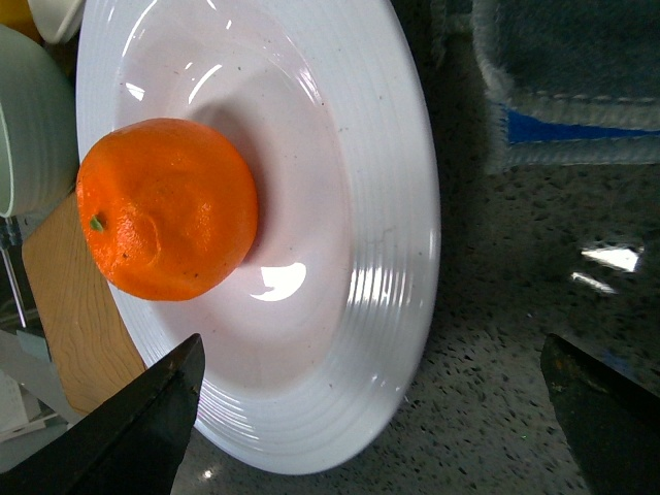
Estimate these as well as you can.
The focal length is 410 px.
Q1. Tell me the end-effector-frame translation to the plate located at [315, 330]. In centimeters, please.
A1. left by 1.4 centimetres, down by 3.5 centimetres, forward by 4.6 centimetres

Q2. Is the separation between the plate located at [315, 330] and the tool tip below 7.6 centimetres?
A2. yes

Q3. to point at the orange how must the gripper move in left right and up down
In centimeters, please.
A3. left by 6.4 centimetres, up by 1.8 centimetres

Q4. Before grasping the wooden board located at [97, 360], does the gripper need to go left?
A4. yes

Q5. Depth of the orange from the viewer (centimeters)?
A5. roughly 14.1 centimetres

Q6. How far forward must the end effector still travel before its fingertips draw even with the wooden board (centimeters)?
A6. roughly 19.9 centimetres

